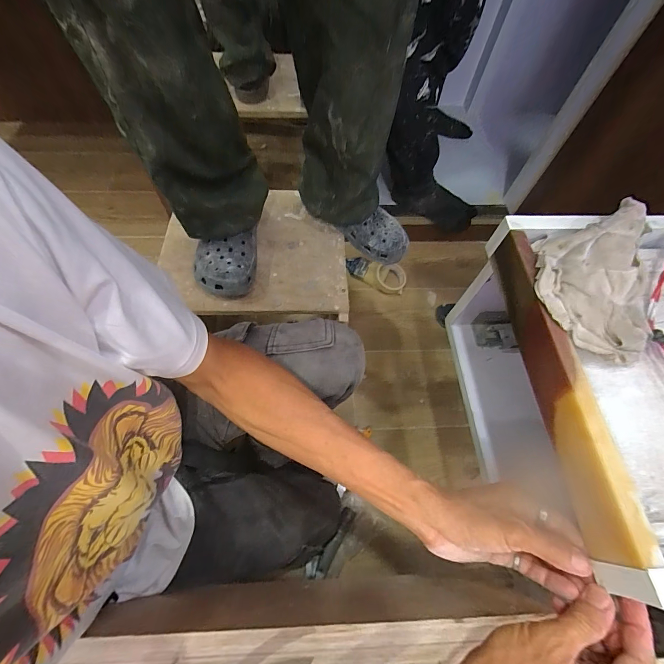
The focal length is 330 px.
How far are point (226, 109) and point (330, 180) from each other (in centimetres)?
20.2

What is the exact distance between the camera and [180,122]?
14.43 inches

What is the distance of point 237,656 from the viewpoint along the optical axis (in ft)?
1.010

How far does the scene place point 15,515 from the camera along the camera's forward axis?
7.57 inches

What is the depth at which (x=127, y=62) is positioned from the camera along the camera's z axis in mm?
301

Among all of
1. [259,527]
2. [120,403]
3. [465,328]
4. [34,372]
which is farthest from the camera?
[465,328]

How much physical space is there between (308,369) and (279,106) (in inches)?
30.50

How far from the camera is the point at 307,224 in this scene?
2.163 feet

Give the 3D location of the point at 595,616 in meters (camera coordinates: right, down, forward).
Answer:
(0.197, 0.212, 0.256)

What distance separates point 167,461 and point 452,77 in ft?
5.257

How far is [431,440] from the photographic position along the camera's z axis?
801mm

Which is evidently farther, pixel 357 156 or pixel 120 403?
pixel 357 156

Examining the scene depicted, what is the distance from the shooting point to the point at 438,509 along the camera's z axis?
296 millimetres

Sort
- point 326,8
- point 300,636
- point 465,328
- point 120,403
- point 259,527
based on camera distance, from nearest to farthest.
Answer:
point 120,403 < point 300,636 < point 326,8 < point 259,527 < point 465,328

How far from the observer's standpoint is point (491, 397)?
1.750 feet

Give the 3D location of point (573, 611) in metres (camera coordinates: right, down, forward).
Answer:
(0.185, 0.214, 0.262)

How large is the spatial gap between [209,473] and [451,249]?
3.157ft

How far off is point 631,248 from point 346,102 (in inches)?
15.01

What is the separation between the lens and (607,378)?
328mm

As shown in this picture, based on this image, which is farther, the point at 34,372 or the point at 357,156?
the point at 357,156

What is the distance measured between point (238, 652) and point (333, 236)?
0.600m

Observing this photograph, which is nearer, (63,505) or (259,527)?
(63,505)

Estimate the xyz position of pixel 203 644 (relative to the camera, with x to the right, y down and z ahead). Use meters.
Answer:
(-0.118, 0.286, 0.310)
